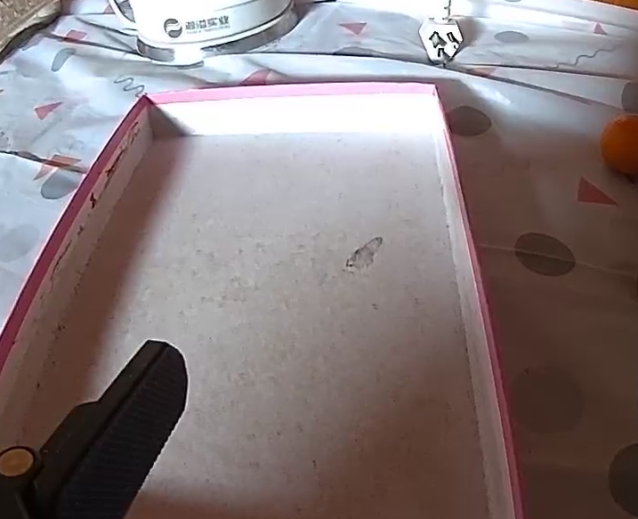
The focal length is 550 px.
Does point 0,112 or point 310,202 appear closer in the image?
point 310,202

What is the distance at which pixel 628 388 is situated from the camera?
191 millimetres

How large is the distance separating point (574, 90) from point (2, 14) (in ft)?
1.820

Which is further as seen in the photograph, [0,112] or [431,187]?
[0,112]

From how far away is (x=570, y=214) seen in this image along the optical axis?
264 mm

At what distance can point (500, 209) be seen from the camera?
270 millimetres

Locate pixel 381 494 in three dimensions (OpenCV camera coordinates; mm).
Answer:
(18, 80, 174)

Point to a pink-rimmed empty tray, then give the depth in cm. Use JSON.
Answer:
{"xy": [328, 364], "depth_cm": 21.2}

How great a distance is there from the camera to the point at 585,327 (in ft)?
0.704

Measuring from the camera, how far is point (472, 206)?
0.272m

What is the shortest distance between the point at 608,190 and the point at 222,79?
27.8 centimetres

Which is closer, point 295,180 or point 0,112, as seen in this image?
point 295,180

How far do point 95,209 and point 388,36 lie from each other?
11.26 inches

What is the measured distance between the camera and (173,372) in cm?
10.9

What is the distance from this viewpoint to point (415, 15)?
45.3 cm

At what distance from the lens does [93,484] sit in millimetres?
77

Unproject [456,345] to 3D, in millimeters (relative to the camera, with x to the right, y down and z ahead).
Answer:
(54, 35, 213)

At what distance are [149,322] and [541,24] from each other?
0.412 meters
